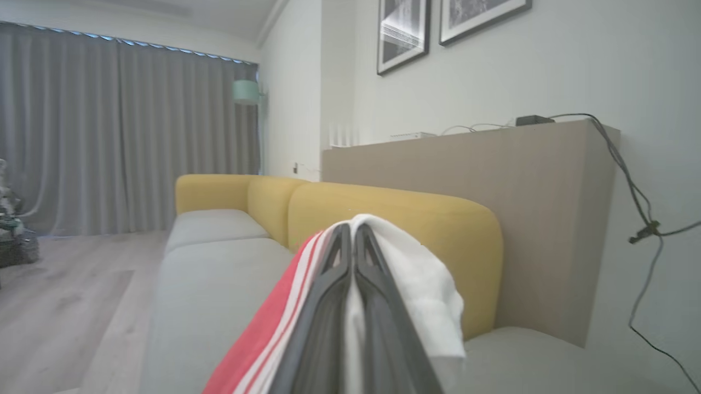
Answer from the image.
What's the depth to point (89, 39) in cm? 258 centimetres
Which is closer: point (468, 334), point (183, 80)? point (468, 334)
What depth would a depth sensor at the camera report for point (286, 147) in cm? 254 centimetres
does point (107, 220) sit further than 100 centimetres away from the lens yes
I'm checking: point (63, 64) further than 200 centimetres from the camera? yes
